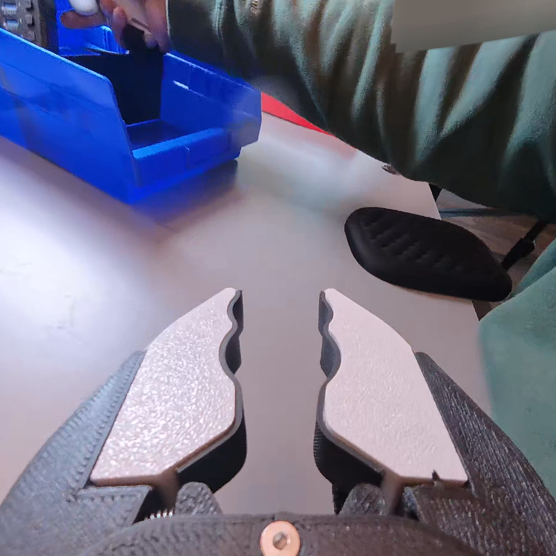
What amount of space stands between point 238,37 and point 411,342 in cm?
31.4

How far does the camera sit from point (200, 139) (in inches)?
13.60

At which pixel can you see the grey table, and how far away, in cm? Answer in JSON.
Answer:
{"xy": [15, 305], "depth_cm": 21.2}

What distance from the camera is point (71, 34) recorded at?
48.0cm

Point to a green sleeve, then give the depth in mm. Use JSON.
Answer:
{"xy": [379, 83], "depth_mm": 312}

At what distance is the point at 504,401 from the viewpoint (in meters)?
0.23

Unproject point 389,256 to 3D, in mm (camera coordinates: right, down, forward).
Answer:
(109, -18, 327)

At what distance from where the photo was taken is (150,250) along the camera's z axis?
283 mm

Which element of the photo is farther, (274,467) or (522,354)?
(522,354)

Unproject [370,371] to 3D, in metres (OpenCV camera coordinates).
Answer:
(0.024, 0.025, 0.084)

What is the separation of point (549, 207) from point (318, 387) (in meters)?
0.29

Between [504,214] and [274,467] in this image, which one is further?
[504,214]

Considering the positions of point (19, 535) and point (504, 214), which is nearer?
point (19, 535)

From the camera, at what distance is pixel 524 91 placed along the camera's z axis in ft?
0.92

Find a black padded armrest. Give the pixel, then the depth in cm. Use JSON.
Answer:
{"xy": [425, 254], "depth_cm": 34.4}

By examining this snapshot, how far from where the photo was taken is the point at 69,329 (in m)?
0.21

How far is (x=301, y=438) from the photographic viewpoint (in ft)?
0.61

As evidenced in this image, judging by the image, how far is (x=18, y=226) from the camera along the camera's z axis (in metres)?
0.27

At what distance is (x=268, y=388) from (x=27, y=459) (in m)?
0.13

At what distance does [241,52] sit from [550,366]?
1.210 feet
